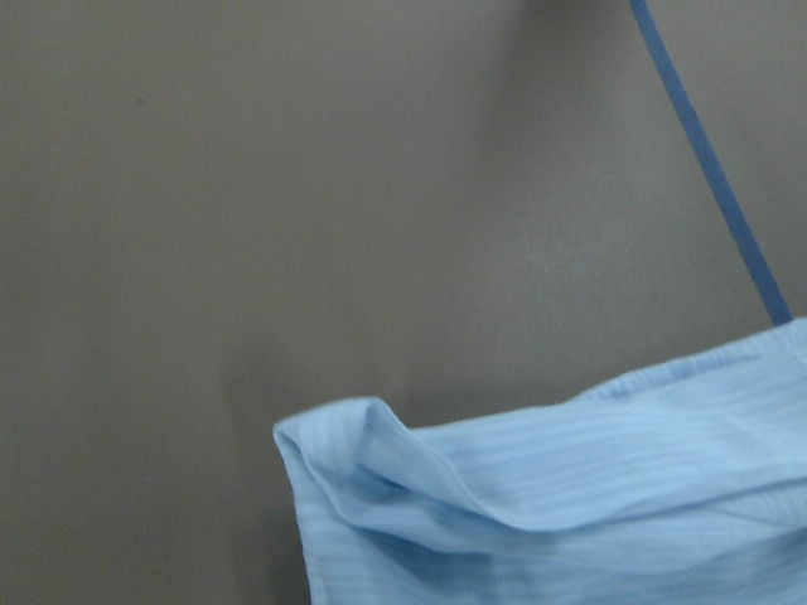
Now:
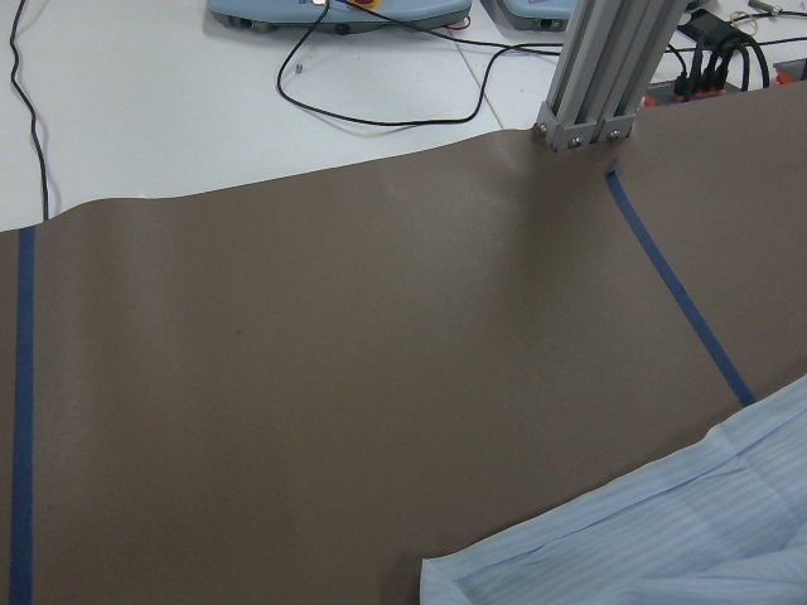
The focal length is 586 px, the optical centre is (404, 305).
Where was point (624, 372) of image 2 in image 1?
[596, 196]
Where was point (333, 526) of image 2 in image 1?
[201, 316]
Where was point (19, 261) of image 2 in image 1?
out of view
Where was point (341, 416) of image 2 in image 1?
[237, 202]
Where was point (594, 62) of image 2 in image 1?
out of view
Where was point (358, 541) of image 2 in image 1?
[227, 336]
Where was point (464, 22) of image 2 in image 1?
out of view
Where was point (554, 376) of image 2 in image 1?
[507, 189]
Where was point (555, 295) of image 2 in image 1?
[530, 101]
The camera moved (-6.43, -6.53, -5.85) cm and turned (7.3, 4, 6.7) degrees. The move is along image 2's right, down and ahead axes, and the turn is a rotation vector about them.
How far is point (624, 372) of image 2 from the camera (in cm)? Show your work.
In image 1: (596, 196)
Lens distortion: small
With the camera's turn undone = (596, 196) rotated by (-7.3, -4, -6.7) degrees = (540, 255)
Parallax in y = 255 - 372 = -117 px
Pixels from centre = 255 - 305 = -50 px
Depth = (focal length * move down - pixels from centre * move ahead) / parallax = (586 * (-6.53) - (-50) * (-5.85)) / (-117) = (-3826.58 - 292.5) / (-117) = -4119.08 / (-117) = 35.2 cm
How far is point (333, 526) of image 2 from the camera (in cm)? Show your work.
In image 1: (201, 316)
Lens distortion: small
With the camera's turn undone = (201, 316) rotated by (-7.3, -4, -6.7) degrees = (158, 420)
Parallax in x = 158 - 333 = -175 px
Pixels from centre = 158 - 404 = -246 px
Depth = (focal length * move right - pixels from centre * move ahead) / parallax = (586 * (-6.43) - (-246) * (-5.85)) / (-175) = (-3767.98 - 1439.1) / (-175) = -5207.08 / (-175) = 29.8 cm
